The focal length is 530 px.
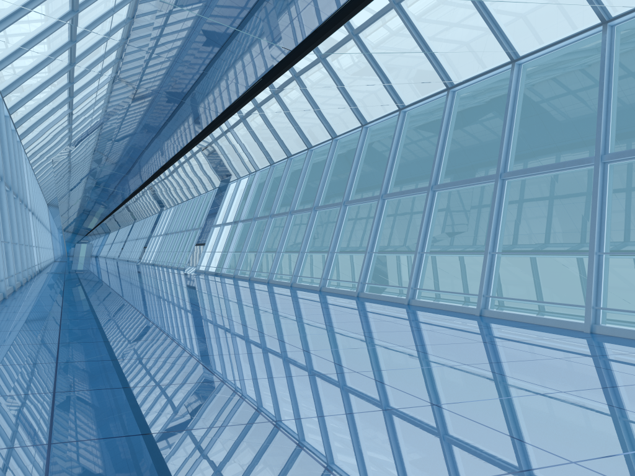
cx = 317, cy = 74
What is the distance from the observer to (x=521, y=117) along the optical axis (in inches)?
2018

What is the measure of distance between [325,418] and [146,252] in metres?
40.1

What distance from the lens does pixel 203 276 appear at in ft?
66.5

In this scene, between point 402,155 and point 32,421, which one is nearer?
point 32,421

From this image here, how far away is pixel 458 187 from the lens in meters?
10.2

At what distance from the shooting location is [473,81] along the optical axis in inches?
442

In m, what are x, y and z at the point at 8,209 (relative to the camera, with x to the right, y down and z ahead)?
(-7.53, 3.29, 12.82)

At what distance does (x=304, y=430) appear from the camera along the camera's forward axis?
253 cm

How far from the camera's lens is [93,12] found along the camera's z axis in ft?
25.1

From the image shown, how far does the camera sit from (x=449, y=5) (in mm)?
6499

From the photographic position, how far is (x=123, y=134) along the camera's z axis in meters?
14.5

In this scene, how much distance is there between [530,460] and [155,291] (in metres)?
10.9

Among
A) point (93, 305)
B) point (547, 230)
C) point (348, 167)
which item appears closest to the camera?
point (93, 305)

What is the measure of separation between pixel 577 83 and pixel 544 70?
3679 mm

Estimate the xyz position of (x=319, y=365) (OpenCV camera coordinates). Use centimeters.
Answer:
(2, 226, 408)

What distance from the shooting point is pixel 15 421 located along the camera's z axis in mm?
2561

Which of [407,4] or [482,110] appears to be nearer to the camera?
[407,4]

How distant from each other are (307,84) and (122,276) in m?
13.3

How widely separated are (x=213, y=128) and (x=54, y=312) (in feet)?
18.9

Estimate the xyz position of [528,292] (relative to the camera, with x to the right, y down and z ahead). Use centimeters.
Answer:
(1810, 1867, 4500)

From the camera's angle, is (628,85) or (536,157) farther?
(628,85)

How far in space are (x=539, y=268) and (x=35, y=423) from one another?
166 ft

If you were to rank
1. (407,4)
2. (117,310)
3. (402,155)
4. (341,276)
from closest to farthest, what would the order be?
(407,4), (117,310), (341,276), (402,155)
